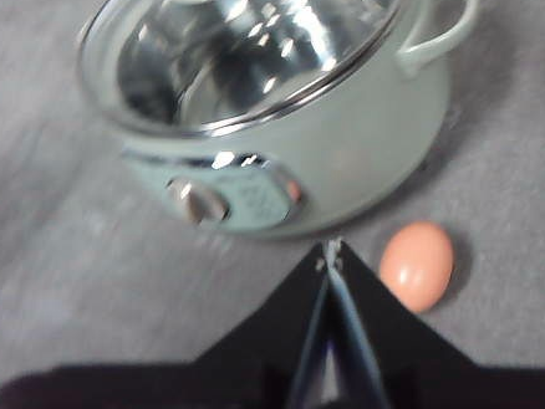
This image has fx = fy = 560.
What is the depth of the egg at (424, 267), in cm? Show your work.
True span ≈ 4.5 cm
Opposite edges: (392, 235), (446, 289)
Span in the image = √((446 - 392)² + (289 - 235)²) = 76 px
Depth = focal length · true span / span in the image = 560 · 4.5 / 76 = 33.2 cm
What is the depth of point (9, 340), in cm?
43.6
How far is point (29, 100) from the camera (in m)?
0.640
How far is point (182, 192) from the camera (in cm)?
33.4
